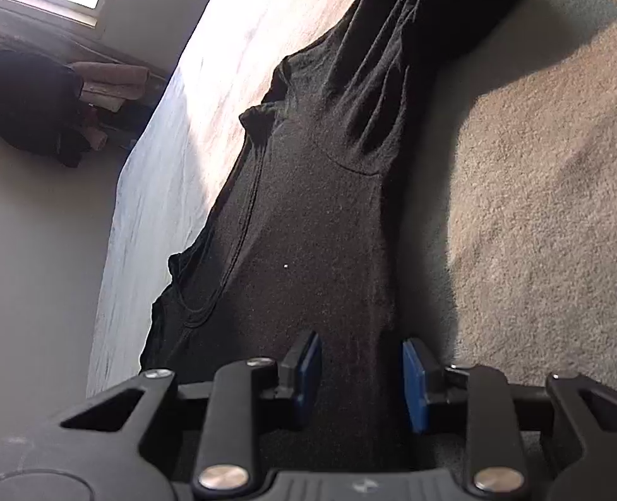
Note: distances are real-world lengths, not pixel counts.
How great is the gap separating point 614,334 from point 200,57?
3.196 feet

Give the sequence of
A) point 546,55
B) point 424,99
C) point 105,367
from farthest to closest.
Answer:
point 105,367 → point 424,99 → point 546,55

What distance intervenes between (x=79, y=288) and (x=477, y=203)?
2.267m

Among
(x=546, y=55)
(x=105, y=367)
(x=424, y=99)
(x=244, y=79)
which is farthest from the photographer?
(x=105, y=367)

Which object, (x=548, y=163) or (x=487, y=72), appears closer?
(x=548, y=163)

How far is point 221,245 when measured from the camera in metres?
0.378

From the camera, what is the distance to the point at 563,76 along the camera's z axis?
0.124 m

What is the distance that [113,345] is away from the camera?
938 mm

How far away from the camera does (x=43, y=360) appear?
1.764 meters

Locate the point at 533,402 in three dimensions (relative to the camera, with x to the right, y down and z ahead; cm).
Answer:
(4.2, 3.0, 7.9)

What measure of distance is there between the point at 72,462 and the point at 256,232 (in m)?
0.251

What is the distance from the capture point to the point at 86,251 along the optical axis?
2225 millimetres

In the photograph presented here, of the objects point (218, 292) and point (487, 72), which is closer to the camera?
point (487, 72)

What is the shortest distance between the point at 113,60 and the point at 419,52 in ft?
8.719

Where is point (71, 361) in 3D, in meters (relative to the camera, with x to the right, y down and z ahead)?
(-1.052, 0.490, 1.848)

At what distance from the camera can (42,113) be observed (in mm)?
2150

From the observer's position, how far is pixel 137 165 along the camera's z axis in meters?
1.486

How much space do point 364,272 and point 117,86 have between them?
2594mm

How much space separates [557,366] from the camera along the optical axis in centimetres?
10.5

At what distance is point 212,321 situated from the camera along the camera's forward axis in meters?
0.347

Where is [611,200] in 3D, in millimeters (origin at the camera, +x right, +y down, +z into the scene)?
(77, -12, 102)

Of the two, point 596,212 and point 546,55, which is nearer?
point 596,212
